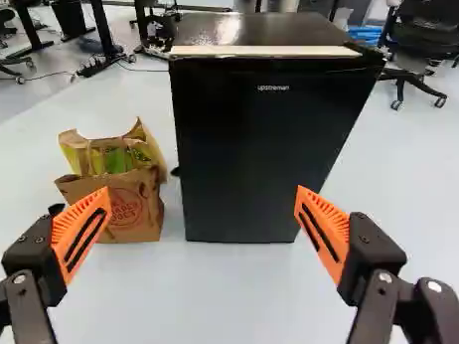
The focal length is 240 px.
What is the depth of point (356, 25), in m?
2.89
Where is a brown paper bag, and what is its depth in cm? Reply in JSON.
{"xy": [125, 193], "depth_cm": 90.0}
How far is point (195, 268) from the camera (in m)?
0.91
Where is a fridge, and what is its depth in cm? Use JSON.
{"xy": [269, 152], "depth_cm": 64.9}
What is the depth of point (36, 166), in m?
1.32
